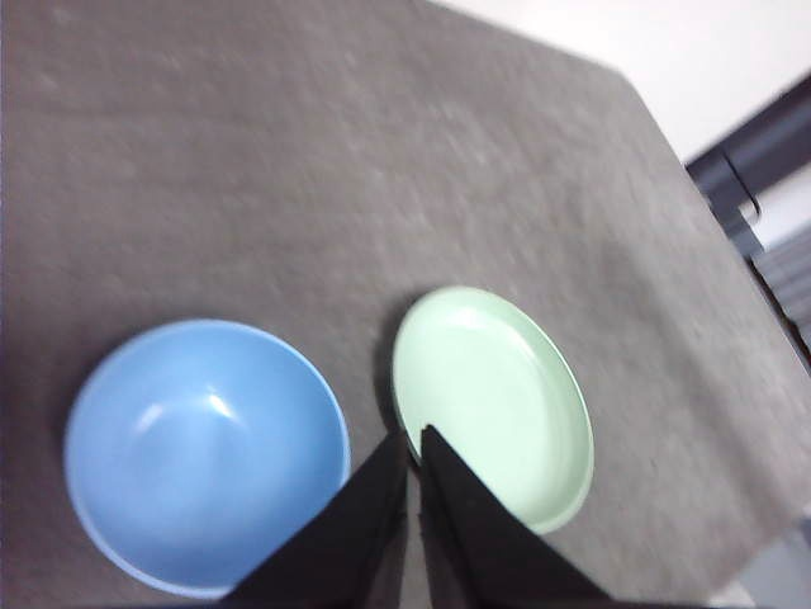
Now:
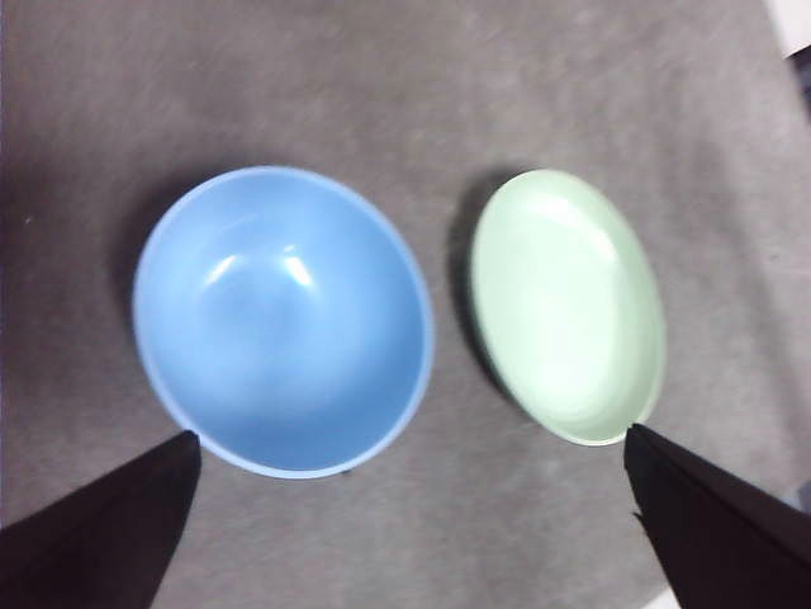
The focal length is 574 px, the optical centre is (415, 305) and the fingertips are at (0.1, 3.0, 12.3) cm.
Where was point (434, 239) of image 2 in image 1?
[359, 361]
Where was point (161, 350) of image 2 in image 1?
[94, 501]
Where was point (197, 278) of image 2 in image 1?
[126, 430]
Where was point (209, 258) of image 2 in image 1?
[137, 410]
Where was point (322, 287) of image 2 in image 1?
[245, 420]
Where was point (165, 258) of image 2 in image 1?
[93, 417]
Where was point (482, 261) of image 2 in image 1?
[401, 376]
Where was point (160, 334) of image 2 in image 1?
[91, 484]
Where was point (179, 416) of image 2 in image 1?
[116, 558]
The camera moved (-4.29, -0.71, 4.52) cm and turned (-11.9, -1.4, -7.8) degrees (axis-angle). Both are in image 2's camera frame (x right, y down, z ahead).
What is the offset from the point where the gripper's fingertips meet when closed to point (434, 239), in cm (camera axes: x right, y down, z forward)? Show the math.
In image 1: (359, 361)
Lens distortion: small
Without the rotation = (359, 361) rotated by (11.9, 1.4, 7.8) degrees = (374, 235)
Shift in x = 374 − 434 = -60 px
Pixels from centre = 374 − 415 = -41 px
Depth = (focal length × move right − pixels from centre × move ahead) / shift = (574 × (-4.29) − (-41) × 4.52) / (-60) = (-2462.46 − (-185.32)) / (-60) = -2277.14 / (-60) = 38.0 cm
Right of the camera = (x − centre x) × depth / focal length = (434 − 415) × 38.0 / 574 = 1.3 cm
Down from the camera = (y − centre y) × depth / focal length = (239 − 305) × 38.0 / 574 = -4.4 cm
From the fingertips = (right, down, depth) − fingertips = (1.3, -4.4, 38.0) − (0.1, 3.0, 12.3) = (1.2, -7.4, 25.7) cm
Between the fingers? no
